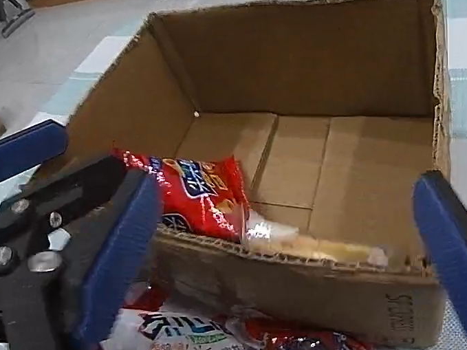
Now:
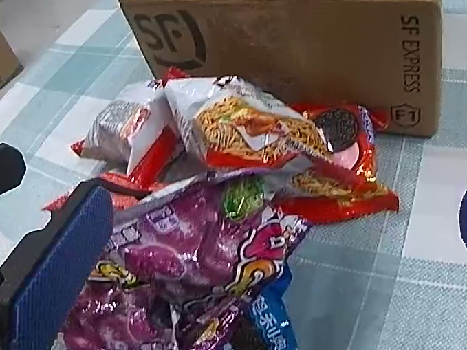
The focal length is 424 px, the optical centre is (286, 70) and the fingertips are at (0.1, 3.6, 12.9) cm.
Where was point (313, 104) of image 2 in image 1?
[280, 322]
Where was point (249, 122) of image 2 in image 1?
out of view
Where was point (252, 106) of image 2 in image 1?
out of view
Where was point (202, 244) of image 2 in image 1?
out of view
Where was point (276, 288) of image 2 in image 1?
out of view
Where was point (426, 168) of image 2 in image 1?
out of view
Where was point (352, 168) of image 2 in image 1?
out of view
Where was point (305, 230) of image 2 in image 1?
out of view
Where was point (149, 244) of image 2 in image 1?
out of view
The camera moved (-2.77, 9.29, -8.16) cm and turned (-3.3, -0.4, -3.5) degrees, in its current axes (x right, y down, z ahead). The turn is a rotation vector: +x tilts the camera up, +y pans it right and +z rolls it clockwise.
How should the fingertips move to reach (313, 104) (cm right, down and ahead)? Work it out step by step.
Match in image 1: (280, 322)
Lens distortion: too large to triangulate
Estimated depth ≈ 27.5 cm
Right of the camera = (x − centre x) × depth ÷ focal length = (313 − 286) × 27.5 ÷ 424 = 1.8 cm
Down from the camera = (y − centre y) × depth ÷ focal length = (104 − 70) × 27.5 ÷ 424 = 2.2 cm
Offset = (right, down, depth) − fingertips = (1.8, 2.2, 27.5) − (0.1, 3.6, 12.9) = (1.7, -1.4, 14.6) cm
Between the fingers? no
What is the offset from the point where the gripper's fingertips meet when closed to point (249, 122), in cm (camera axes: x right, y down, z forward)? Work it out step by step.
Match in image 1: out of view, so can't triangulate
Estimated depth ≈ 19.4 cm
Right of the camera = (x − centre x) × depth ÷ focal length = (249 − 286) × 19.4 ÷ 424 = -1.7 cm
Down from the camera = (y − centre y) × depth ÷ focal length = (122 − 70) × 19.4 ÷ 424 = 2.4 cm
Offset = (right, down, depth) − fingertips = (-1.7, 2.4, 19.4) − (0.1, 3.6, 12.9) = (-1.8, -1.2, 6.5) cm
Between the fingers? no
